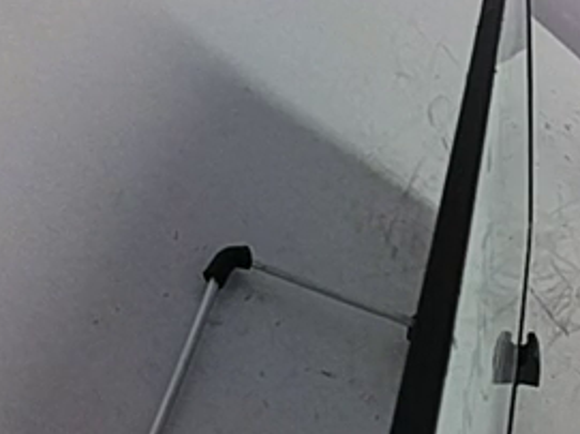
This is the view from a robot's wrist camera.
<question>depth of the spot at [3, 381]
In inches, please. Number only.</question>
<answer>10.5</answer>
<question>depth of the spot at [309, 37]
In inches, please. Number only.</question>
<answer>19.4</answer>
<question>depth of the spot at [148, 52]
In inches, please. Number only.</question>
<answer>16.5</answer>
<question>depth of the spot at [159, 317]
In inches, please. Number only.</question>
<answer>12.3</answer>
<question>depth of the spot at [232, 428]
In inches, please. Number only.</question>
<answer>11.6</answer>
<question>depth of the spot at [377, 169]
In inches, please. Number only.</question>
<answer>17.0</answer>
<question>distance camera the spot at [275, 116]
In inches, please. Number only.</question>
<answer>16.8</answer>
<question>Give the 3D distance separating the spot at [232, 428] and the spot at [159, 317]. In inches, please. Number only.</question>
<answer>2.3</answer>
